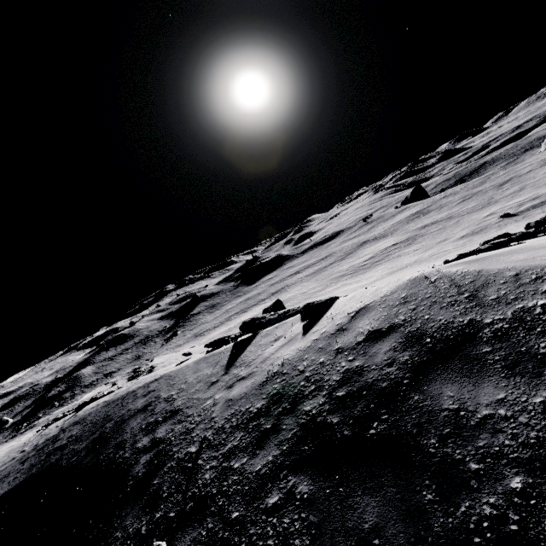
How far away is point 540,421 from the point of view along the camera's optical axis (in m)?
2.27

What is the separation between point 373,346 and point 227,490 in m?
2.92

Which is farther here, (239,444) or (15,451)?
(15,451)

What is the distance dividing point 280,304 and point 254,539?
941 inches

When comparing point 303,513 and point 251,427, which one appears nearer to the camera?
point 303,513

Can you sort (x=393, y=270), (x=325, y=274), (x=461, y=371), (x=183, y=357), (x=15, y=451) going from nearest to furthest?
(x=461, y=371) < (x=15, y=451) < (x=183, y=357) < (x=393, y=270) < (x=325, y=274)

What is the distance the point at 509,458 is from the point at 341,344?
285 centimetres

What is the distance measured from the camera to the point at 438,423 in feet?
9.02

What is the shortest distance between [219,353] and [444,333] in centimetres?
783

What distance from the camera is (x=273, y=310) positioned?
26406 millimetres

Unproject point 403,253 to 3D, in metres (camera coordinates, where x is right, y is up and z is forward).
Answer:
(20.73, 3.06, 43.50)

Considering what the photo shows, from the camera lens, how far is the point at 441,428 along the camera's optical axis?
2.69 metres

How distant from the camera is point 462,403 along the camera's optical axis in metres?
2.77

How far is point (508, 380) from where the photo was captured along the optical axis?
2684 mm

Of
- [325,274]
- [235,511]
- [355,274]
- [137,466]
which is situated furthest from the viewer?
[325,274]

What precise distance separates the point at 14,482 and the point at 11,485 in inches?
8.5

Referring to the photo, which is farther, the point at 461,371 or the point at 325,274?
the point at 325,274

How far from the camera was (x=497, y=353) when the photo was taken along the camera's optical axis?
117 inches

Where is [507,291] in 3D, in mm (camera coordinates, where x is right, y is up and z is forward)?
(3103, -243, 3617)

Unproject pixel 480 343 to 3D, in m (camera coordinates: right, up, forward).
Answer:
(2.45, -0.83, 3.21)

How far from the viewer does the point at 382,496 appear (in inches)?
99.2

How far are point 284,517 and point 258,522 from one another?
0.35 meters

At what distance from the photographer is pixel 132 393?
11.3 m
